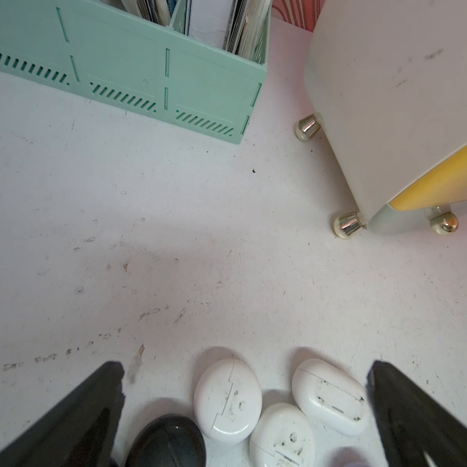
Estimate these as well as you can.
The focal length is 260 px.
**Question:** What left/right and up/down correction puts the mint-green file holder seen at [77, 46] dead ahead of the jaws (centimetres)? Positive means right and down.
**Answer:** (-13.7, -11.7)

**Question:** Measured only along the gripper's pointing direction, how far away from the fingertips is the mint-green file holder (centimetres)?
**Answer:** 19.1

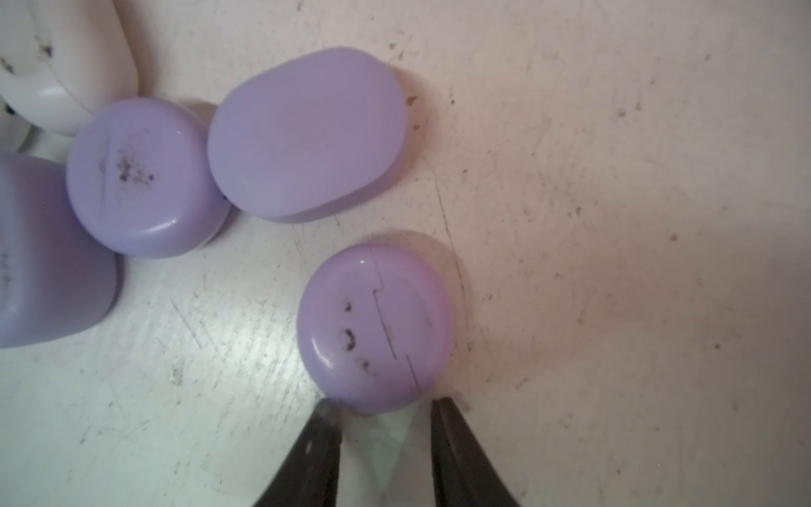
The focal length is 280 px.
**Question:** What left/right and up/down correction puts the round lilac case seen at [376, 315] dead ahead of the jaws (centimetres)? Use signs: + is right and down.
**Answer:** (-0.5, -3.4)

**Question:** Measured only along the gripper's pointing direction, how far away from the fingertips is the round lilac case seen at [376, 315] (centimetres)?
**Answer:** 0.6

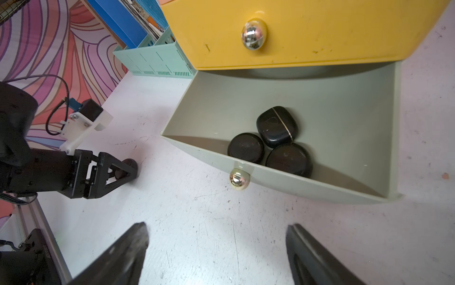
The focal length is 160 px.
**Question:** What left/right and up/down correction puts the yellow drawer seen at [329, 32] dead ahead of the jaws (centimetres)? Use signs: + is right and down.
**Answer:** (+8.5, -10.4)

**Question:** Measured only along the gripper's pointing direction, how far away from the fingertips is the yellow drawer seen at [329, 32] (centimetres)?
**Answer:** 8.6

